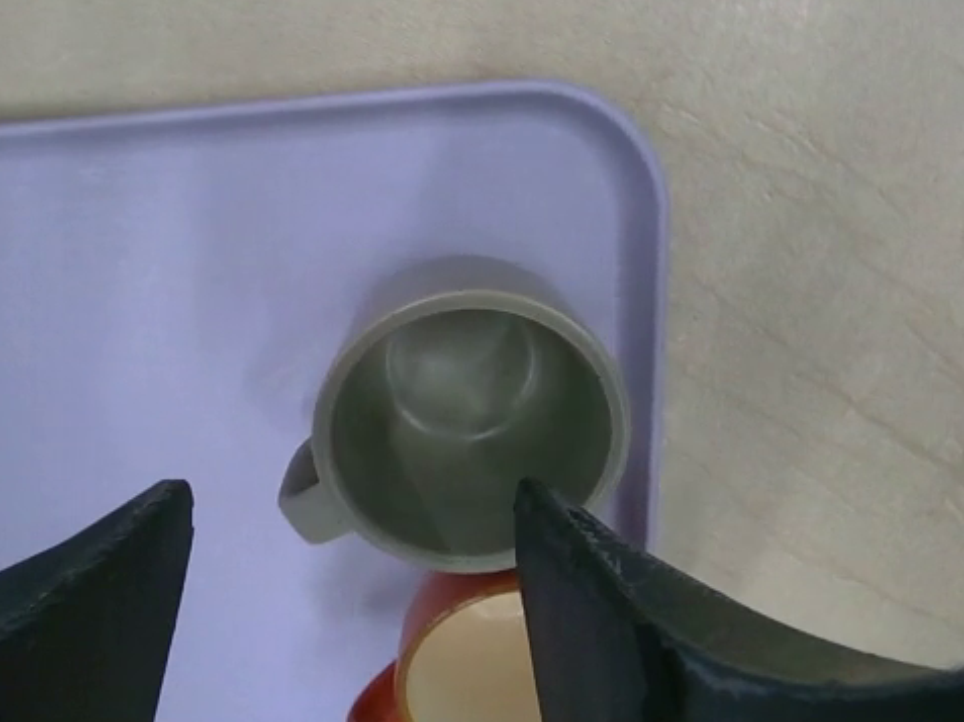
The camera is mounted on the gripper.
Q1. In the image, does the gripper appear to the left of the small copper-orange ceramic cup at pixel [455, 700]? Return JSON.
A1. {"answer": true}

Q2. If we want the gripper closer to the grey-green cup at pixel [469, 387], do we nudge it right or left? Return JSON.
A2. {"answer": "right"}

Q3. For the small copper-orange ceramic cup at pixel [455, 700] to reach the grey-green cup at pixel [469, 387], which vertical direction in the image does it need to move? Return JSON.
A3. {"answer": "up"}

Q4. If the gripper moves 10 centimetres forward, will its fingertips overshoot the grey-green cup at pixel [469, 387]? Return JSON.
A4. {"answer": true}

